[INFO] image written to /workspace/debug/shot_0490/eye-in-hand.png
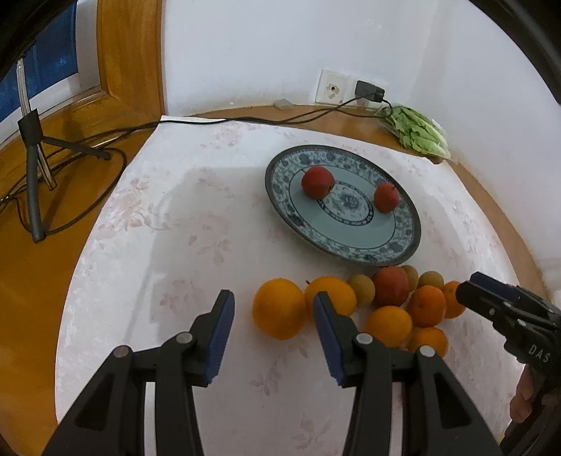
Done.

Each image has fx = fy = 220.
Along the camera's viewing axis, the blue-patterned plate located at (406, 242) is 0.19 meters out.
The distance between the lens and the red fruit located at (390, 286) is 0.14 meters.
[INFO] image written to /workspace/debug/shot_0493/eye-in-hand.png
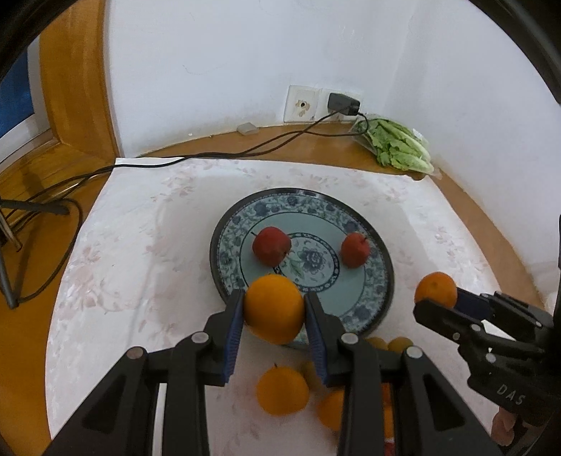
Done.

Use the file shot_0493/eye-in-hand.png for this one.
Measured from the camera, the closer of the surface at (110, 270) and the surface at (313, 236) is the surface at (110, 270).
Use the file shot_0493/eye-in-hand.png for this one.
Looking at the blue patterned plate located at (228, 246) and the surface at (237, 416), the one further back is the blue patterned plate located at (228, 246).
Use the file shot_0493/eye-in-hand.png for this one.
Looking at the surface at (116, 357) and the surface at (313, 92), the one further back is the surface at (313, 92).
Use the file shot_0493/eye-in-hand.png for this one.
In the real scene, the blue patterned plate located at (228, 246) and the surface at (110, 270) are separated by 0.12 meters, point to point.
